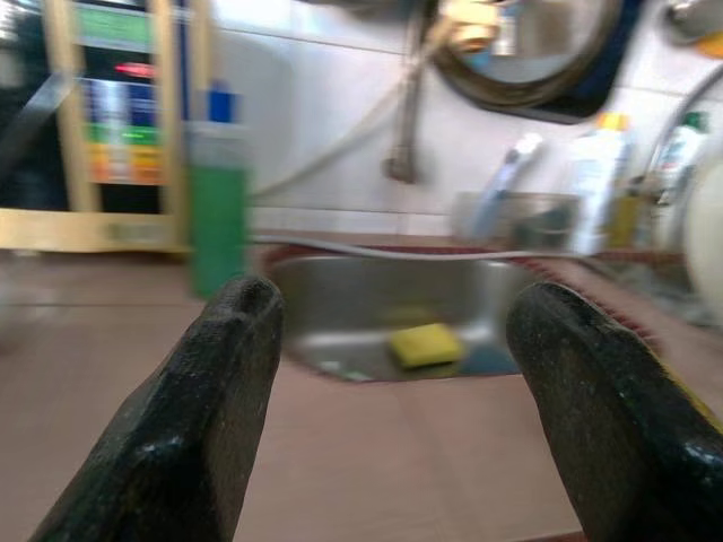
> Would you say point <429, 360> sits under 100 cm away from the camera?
yes
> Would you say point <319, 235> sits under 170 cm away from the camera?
yes
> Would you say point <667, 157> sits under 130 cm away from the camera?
yes
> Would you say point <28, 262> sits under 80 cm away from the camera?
yes
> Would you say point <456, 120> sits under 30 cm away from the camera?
no
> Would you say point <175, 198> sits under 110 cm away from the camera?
yes
